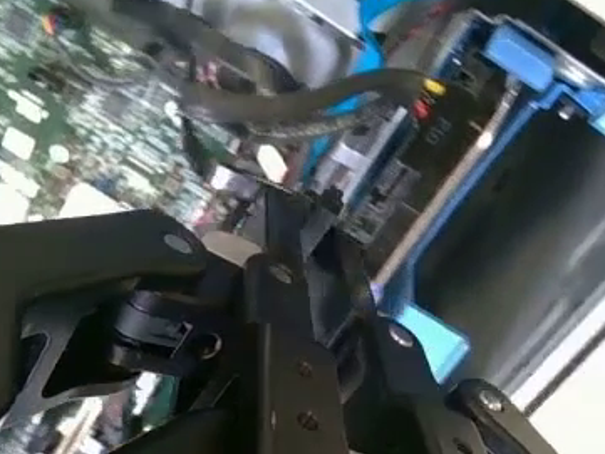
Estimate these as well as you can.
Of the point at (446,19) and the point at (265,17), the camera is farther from the point at (265,17).
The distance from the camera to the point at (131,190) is 0.333 m.
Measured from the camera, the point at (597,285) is 0.179 m away.
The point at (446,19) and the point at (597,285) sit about 0.081 m from each other.
